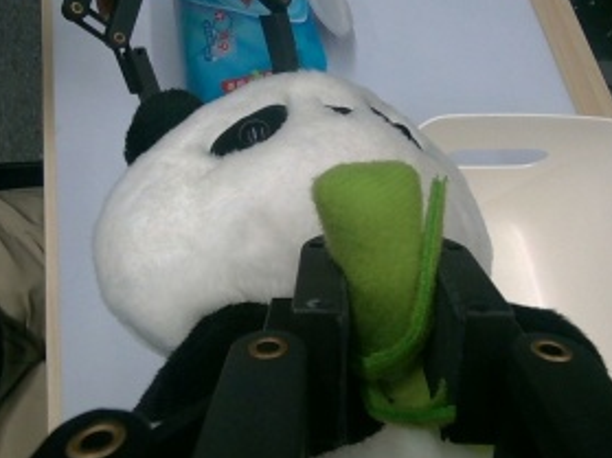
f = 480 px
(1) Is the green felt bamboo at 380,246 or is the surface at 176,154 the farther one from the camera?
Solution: surface at 176,154
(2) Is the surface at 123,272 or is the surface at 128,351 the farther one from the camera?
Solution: surface at 128,351
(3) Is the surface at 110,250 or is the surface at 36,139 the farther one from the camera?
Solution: surface at 36,139
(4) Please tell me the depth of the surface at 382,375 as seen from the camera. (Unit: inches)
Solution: 3.5
